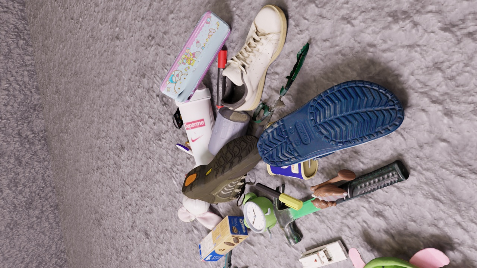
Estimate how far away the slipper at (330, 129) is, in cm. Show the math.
Edges: (256, 146), (398, 99)
Actual span parallel to the image plane ≈ 26.4 cm
Span in the image = sqrt((398 - 256)^2 + (146 - 99)^2) = 150 px
Focal length ≈ 340 px
Distance from the camera = focal length * actual span / span in the image = 340 * 26.4 / 150 = 59.8 cm
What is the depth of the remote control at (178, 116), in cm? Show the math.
Edges: (177, 107), (179, 128)
Actual span parallel to the image plane ≈ 6.0 cm
Span in the image = sqrt((179 - 177)^2 + (128 - 107)^2) = 21 px
Distance from the camera = focal length * actual span / span in the image = 340 * 6.0 / 21 = 97.1 cm
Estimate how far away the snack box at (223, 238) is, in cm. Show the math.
Edges: (199, 258), (243, 220)
Actual span parallel to the image plane ≈ 16.0 cm
Span in the image = sqrt((243 - 199)^2 + (258 - 220)^2) = 58 px
Distance from the camera = focal length * actual span / span in the image = 340 * 16.0 / 58 = 93.8 cm
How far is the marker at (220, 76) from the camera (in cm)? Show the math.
Edges: (222, 49), (220, 108)
Actual span parallel to the image plane ≈ 14.9 cm
Span in the image = sqrt((222 - 220)^2 + (108 - 49)^2) = 59 px
Distance from the camera = focal length * actual span / span in the image = 340 * 14.9 / 59 = 85.9 cm
